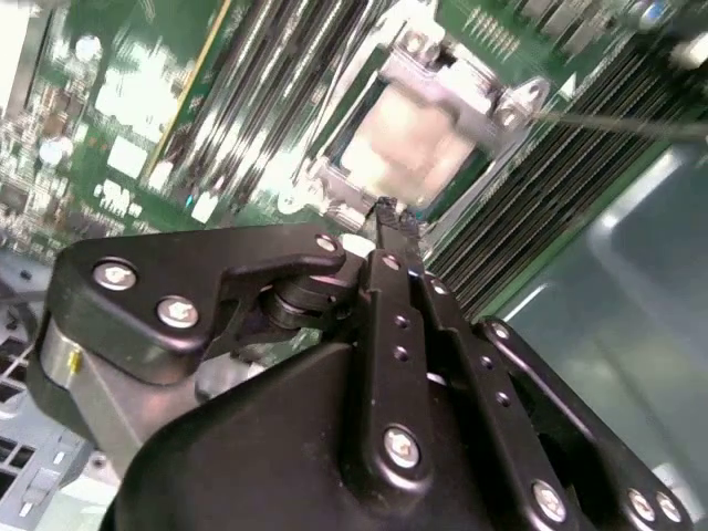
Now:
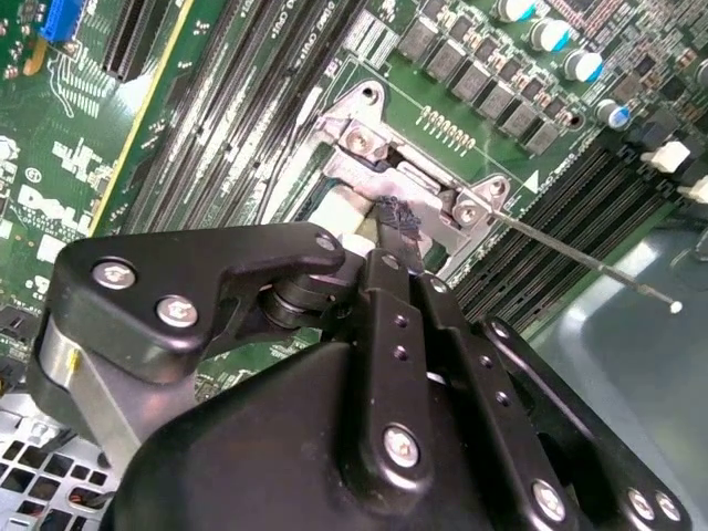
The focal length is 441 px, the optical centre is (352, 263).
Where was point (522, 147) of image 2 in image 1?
[561, 49]
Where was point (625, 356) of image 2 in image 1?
[655, 247]
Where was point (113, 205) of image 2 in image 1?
[195, 88]
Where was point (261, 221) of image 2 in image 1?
[317, 127]
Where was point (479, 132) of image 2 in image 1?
[522, 34]
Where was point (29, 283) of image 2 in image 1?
[98, 189]
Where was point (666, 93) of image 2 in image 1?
out of view
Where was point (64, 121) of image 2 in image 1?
[146, 20]
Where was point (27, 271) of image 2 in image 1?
[97, 176]
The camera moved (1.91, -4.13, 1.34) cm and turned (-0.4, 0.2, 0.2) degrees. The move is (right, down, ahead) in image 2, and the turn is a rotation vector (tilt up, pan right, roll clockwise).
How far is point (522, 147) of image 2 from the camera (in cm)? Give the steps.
Same point in image 1: (561, 49)
Lens distortion: small
Without the rotation = (561, 49) rotated by (0.4, -0.2, -0.2) degrees = (559, 45)
Parallax in y = 45 - 147 = -102 px
Pixels from centre = 45 - 263 = -218 px
Depth = (focal length * move down - pixels from centre * move ahead) / parallax = (441 * (-4.13) - (-218) * 1.34) / (-102) = (-1821.33 - (-292.12)) / (-102) = -1529.21 / (-102) = 15.0 cm
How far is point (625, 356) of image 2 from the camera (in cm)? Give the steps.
Same point in image 1: (655, 247)
Lens distortion: small
Without the rotation = (655, 247) rotated by (0.4, -0.2, -0.2) degrees = (653, 243)
Parallax in y = 243 - 356 = -113 px
Pixels from centre = 243 - 263 = -20 px
Depth = (focal length * move down - pixels from centre * move ahead) / parallax = (441 * (-4.13) - (-20) * 1.34) / (-113) = (-1821.33 - (-26.8)) / (-113) = -1794.53 / (-113) = 15.9 cm
